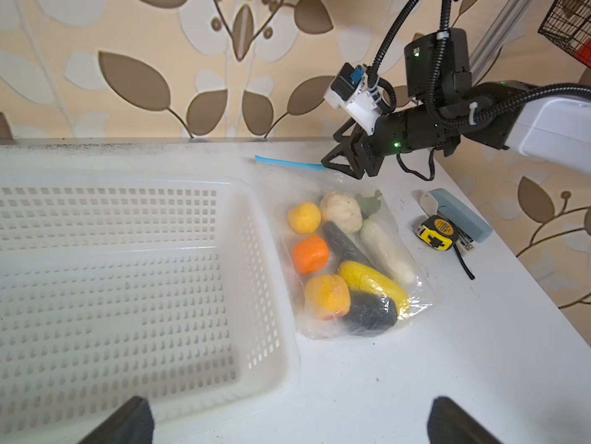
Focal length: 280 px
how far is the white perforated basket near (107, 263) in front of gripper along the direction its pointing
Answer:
10 inches
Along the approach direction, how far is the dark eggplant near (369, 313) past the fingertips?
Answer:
10 inches
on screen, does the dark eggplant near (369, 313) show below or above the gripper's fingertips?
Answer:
above
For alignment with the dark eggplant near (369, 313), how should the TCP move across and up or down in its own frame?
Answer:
4 inches to the right and 6 inches down
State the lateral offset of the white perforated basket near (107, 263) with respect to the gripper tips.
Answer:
9 inches to the left
